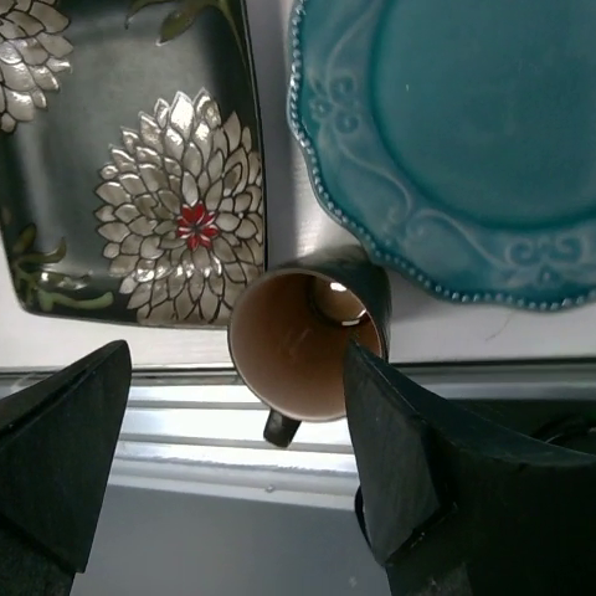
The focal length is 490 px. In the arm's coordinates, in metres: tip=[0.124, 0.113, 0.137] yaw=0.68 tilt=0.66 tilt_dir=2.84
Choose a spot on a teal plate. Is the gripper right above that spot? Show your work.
Teal plate: at (467, 129)
Going straight down, the gripper lands at: (335, 261)
Offset right in the image ≈ 0.055 m
Offset up in the image ≈ 0.065 m
Image right, in the arm's axes = (cos(yaw), sin(yaw)) = (cos(0.68), sin(0.68)) = (0.778, 0.629)
Image up, in the arm's axes = (-sin(yaw), cos(yaw)) = (-0.629, 0.778)
Move = offset right · image right + offset up · image up = 0.055 · (0.778, 0.629) + 0.065 · (-0.629, 0.778) = (0.002, 0.085) m
Goal = tip + move = (0.124, 0.113) + (0.002, 0.085) = (0.126, 0.198) m
Distance to move = √(0.002² + 0.085²) = 0.085 m
Lined up (within 0.02 m)? 0.085 ≥ 0.02, so no
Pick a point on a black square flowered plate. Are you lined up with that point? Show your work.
Black square flowered plate: at (116, 106)
Going straight down, the gripper lands at: (335, 261)
Offset right in the image ≈ -0.135 m
Offset up in the image ≈ 0.077 m
Image right, in the arm's axes = (cos(yaw), sin(yaw)) = (cos(0.68), sin(0.68)) = (0.778, 0.629)
Image up, in the arm's axes = (-sin(yaw), cos(yaw)) = (-0.629, 0.778)
Move = offset right · image right + offset up · image up = -0.135 · (0.778, 0.629) + 0.077 · (-0.629, 0.778) = (-0.153, -0.025) m
Goal = tip + move = (0.124, 0.113) + (-0.153, -0.025) = (-0.029, 0.088) m
Distance to move = √((-0.153)² + (-0.025)²) = 0.155 m
Lined up (within 0.02 m)? 0.155 ≥ 0.02, so no
